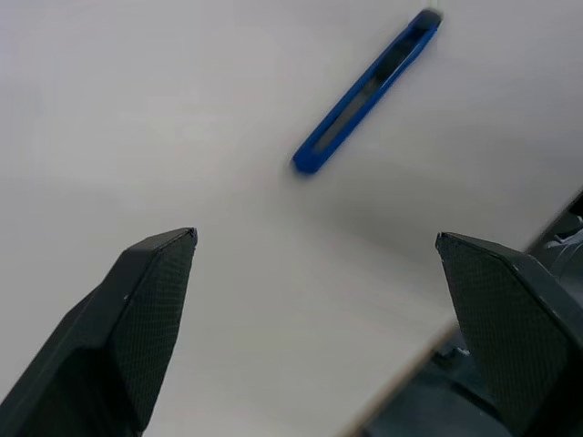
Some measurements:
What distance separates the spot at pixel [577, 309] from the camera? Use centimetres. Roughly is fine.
Close to 6 cm.

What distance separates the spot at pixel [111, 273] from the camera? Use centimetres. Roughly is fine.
Close to 7 cm.

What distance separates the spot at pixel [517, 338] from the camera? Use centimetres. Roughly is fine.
Close to 7 cm.

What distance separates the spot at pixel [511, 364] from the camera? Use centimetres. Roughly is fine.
Close to 7 cm.

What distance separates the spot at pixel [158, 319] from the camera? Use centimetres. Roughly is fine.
Close to 7 cm.

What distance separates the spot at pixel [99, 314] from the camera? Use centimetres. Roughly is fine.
Close to 6 cm.

